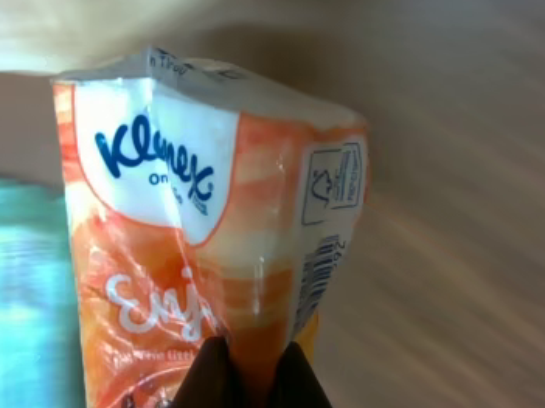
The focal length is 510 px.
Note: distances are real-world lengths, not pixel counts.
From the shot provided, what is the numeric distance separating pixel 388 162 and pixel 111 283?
8.7 centimetres

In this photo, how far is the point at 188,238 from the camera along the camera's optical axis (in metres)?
0.086

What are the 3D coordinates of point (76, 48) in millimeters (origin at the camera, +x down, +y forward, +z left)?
(-41, 131, 52)

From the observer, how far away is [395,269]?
0.526 ft

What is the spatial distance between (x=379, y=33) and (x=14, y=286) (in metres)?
0.135

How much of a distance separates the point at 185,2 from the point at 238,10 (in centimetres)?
1.5

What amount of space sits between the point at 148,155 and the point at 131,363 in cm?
4.4

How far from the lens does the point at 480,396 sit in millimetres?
174

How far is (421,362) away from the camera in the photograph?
172 millimetres

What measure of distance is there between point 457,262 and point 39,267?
0.131 meters

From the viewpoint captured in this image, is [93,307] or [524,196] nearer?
[93,307]

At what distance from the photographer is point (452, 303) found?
163 mm

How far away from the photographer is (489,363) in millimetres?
169

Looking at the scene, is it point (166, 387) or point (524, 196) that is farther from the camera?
point (524, 196)

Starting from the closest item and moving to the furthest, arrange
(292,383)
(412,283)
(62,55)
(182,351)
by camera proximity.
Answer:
(292,383), (182,351), (62,55), (412,283)

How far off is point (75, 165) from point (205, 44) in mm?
63

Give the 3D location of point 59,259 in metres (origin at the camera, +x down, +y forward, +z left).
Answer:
(0.018, 0.158, 0.067)

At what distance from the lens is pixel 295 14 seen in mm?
135

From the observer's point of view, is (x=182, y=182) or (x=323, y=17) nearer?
(x=182, y=182)

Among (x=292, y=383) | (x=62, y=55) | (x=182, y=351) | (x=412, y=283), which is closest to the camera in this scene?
(x=292, y=383)

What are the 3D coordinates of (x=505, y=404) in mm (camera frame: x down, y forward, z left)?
(68, 174, -79)

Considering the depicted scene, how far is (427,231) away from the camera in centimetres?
15.5

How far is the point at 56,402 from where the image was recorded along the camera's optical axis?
169mm
